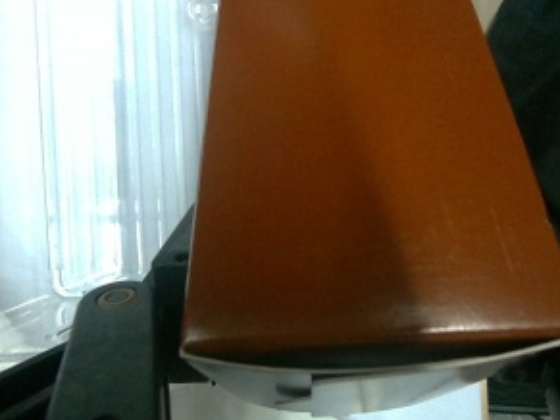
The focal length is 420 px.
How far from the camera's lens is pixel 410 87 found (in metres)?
0.081

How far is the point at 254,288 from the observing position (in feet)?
0.221

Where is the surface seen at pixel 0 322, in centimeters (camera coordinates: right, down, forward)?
(-12.3, 5.0, 19.1)

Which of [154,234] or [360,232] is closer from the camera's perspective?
[360,232]

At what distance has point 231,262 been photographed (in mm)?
69

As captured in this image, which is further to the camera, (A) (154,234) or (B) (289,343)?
(A) (154,234)

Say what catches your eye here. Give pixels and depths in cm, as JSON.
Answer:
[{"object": "brown carton", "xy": [356, 172], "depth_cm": 7.4}]

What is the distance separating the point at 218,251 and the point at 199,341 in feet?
0.048

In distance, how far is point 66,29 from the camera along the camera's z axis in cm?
19.8

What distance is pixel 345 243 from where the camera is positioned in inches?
2.72

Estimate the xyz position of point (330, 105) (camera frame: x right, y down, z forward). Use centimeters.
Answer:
(1.0, -2.0, 8.0)

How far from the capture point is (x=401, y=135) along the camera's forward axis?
0.251ft

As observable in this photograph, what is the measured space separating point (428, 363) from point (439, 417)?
0.504 ft

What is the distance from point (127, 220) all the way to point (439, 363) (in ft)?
0.540

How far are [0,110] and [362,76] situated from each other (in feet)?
0.619

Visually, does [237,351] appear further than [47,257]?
No

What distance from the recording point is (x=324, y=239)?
0.228 ft

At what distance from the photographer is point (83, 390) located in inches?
2.29
